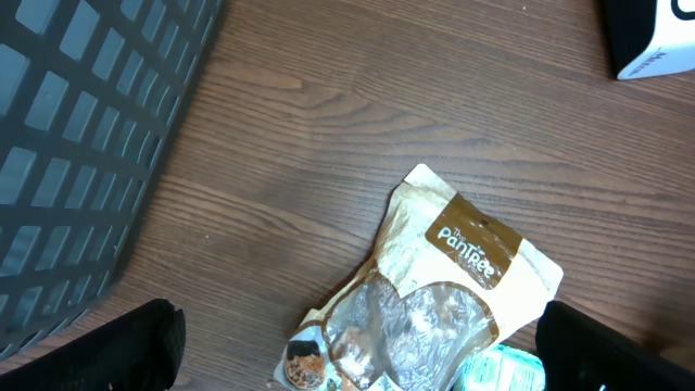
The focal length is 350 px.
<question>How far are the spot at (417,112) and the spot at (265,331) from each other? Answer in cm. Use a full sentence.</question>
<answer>The 3D distance between the spot at (417,112) and the spot at (265,331) comes to 24.5 centimeters.</answer>
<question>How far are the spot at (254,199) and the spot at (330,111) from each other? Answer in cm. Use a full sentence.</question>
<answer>The 3D distance between the spot at (254,199) and the spot at (330,111) comes to 10.9 centimeters.</answer>
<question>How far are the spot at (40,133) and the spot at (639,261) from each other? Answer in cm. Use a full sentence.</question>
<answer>The 3D distance between the spot at (40,133) and the spot at (639,261) comes to 45.5 centimeters.</answer>
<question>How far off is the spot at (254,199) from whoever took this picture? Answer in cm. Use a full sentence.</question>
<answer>The image puts the spot at (254,199) at a depth of 32.3 centimeters.</answer>
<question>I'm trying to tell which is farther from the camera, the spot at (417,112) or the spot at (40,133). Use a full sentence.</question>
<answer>Between the spot at (40,133) and the spot at (417,112), the one that lies farther from the camera is the spot at (417,112).</answer>
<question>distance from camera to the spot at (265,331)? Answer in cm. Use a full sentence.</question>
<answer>From where the picture was taken, the spot at (265,331) is about 31.1 centimeters away.</answer>
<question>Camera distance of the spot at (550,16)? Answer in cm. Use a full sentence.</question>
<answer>The depth at the spot at (550,16) is 35.3 centimeters.</answer>
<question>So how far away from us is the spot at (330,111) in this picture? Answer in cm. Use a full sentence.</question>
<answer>The distance from the camera to the spot at (330,111) is 33.5 centimeters.</answer>
